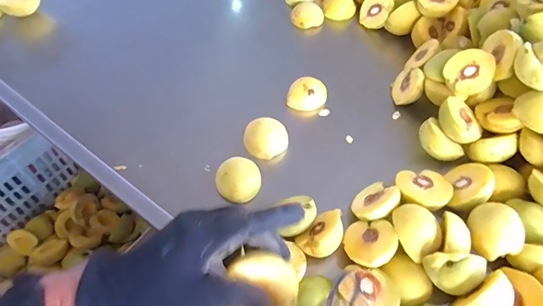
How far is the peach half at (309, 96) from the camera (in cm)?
64.5
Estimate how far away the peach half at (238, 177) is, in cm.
54.1
